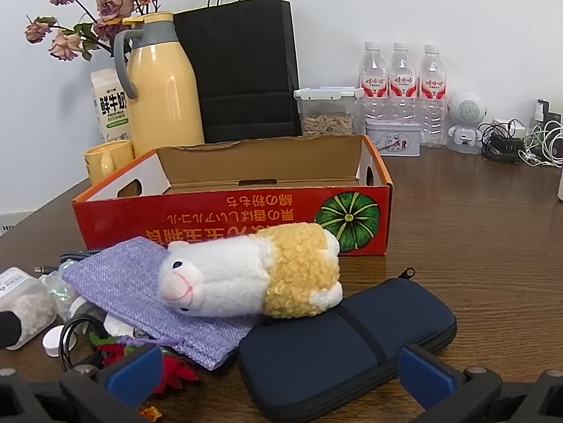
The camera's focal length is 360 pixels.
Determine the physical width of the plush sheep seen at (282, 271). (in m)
0.048
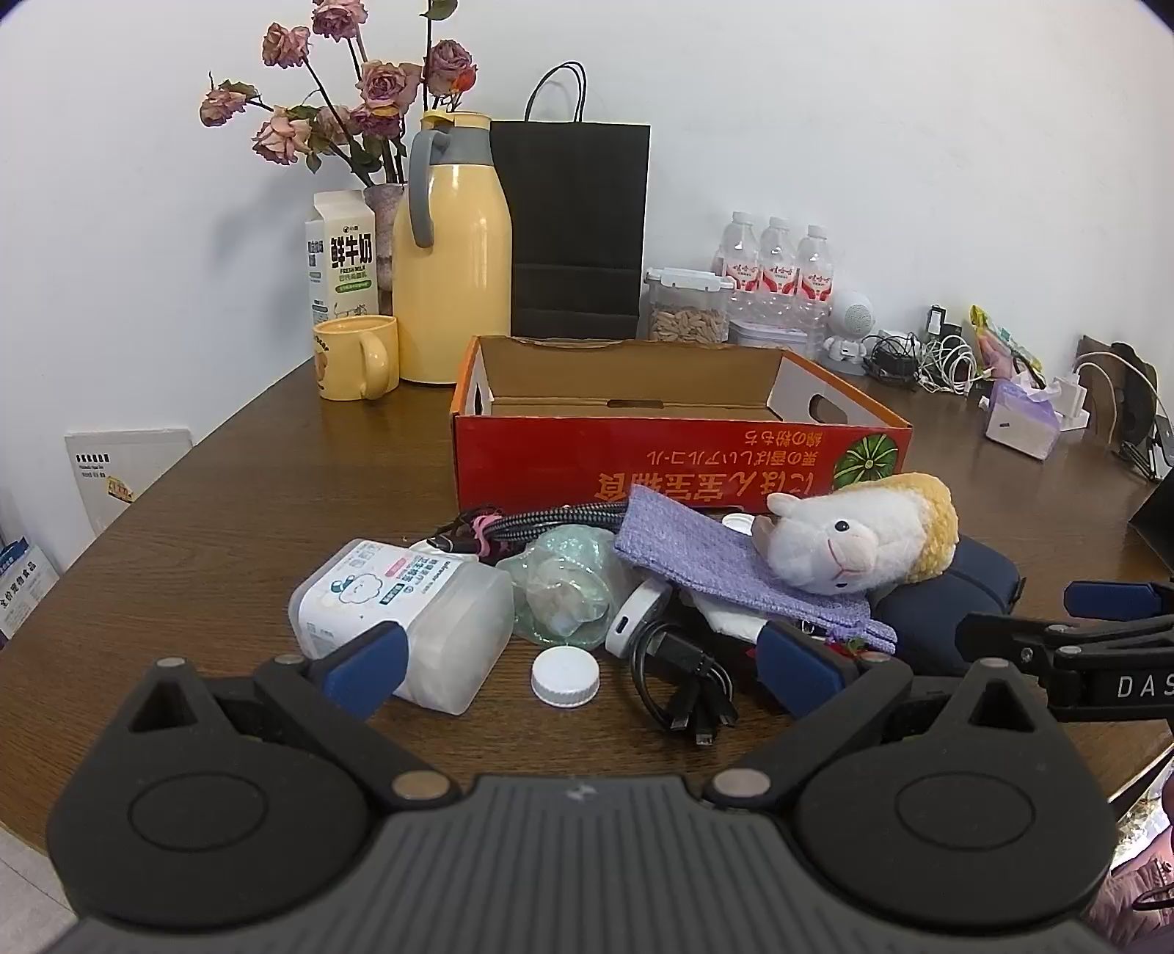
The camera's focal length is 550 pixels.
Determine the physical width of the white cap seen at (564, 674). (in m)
0.029
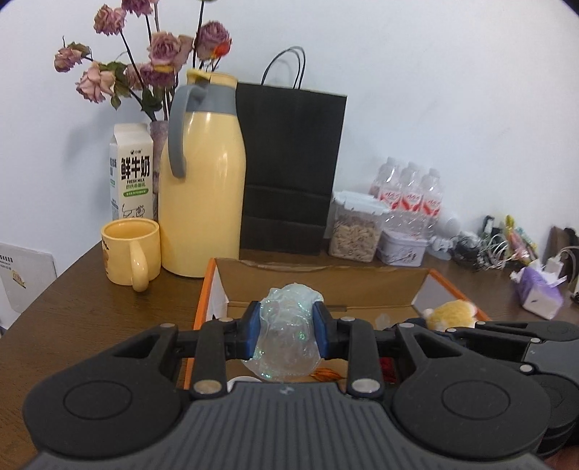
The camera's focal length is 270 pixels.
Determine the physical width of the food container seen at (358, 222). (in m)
0.100
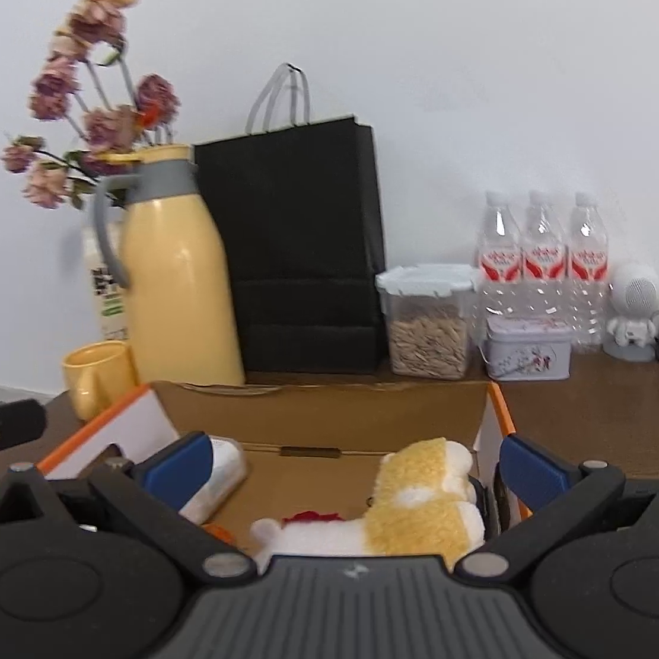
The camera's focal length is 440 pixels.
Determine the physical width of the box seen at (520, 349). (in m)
0.074
